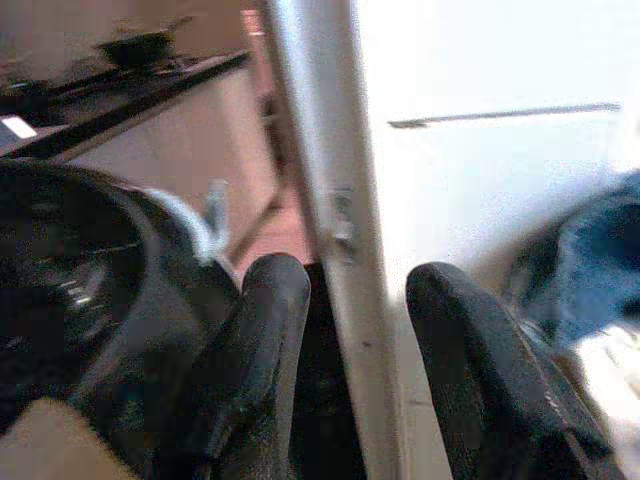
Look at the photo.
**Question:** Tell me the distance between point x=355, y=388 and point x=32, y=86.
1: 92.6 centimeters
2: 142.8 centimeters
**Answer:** 1

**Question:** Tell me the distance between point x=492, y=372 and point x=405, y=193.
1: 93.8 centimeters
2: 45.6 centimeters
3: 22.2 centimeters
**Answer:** 3

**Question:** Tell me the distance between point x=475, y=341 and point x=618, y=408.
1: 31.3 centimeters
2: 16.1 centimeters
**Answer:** 2

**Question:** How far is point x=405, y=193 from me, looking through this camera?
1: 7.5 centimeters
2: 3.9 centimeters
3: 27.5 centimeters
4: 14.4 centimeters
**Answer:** 3

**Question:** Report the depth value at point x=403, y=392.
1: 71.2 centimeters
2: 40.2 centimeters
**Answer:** 2

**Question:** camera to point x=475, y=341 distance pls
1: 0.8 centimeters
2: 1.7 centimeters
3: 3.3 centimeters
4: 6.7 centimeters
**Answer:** 4

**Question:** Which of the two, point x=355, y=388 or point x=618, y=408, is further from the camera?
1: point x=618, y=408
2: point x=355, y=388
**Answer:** 2

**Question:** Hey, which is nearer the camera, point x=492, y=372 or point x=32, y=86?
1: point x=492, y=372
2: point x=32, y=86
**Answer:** 1

